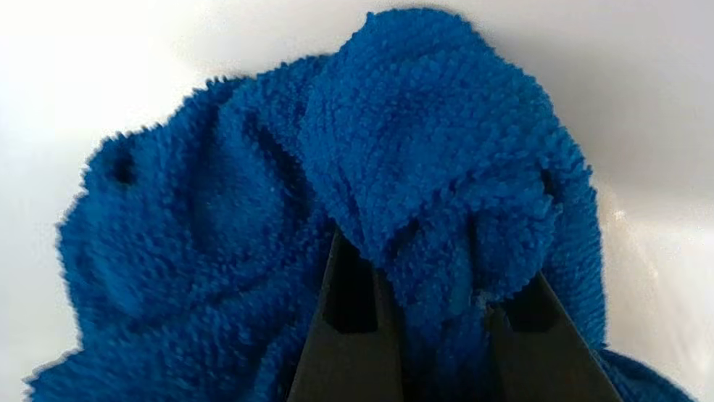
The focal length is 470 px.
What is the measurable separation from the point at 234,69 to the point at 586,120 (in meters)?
0.088

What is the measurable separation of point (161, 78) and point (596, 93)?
4.25 inches

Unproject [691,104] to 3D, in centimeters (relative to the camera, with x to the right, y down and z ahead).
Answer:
(7.8, -2.3, 10.6)

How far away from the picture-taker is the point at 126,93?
127 millimetres

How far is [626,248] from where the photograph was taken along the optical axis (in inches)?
5.37

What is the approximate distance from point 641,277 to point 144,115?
149 mm

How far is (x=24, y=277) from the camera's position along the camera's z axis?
0.435 ft

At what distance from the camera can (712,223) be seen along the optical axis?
0.428ft

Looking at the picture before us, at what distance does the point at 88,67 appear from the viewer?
0.401 feet

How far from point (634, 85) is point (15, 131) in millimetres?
154

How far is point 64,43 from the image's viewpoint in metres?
0.116

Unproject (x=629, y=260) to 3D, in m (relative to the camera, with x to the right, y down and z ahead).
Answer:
(0.081, 0.018, 0.136)

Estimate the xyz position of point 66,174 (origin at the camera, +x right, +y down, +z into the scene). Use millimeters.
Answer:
(-79, -7, 134)

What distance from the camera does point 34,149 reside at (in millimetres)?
130

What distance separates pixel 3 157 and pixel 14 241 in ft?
0.073

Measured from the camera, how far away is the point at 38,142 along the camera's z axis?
0.130 meters

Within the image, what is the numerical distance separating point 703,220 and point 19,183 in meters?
0.189

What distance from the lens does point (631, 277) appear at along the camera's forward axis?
136mm
